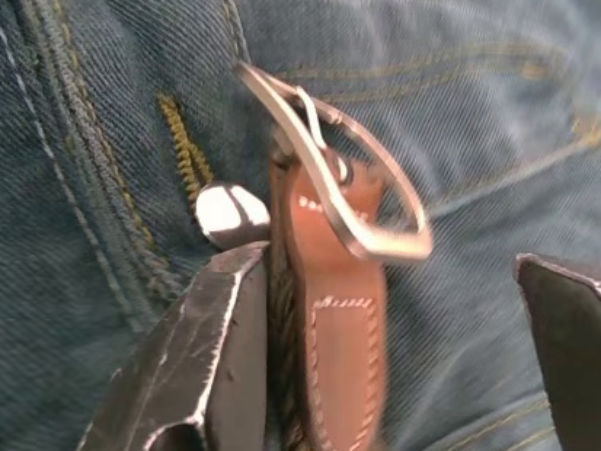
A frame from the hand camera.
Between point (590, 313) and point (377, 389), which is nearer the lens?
Point (590, 313), I think.

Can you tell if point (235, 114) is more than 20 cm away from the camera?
no

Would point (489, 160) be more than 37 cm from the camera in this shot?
no

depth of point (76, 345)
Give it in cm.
It's 9.7 cm away.

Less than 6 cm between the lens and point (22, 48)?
no

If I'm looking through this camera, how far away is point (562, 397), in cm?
Estimated at 8.4 cm.

